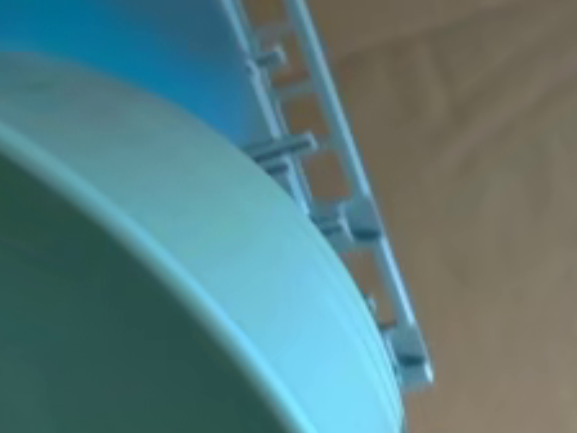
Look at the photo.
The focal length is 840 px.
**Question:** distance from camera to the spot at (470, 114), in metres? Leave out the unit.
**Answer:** 0.601

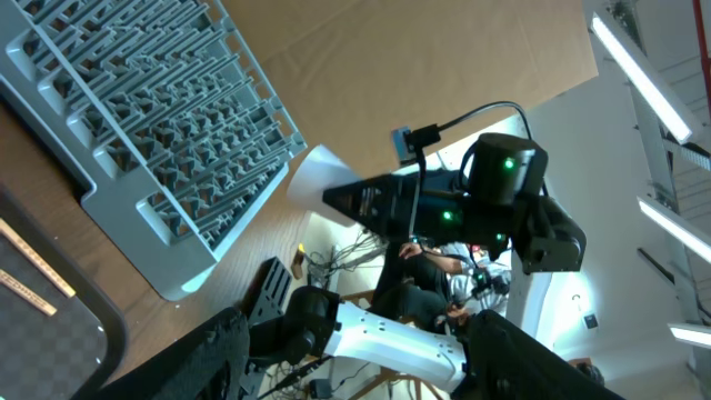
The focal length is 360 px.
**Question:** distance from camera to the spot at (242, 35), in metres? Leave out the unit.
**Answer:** 0.852

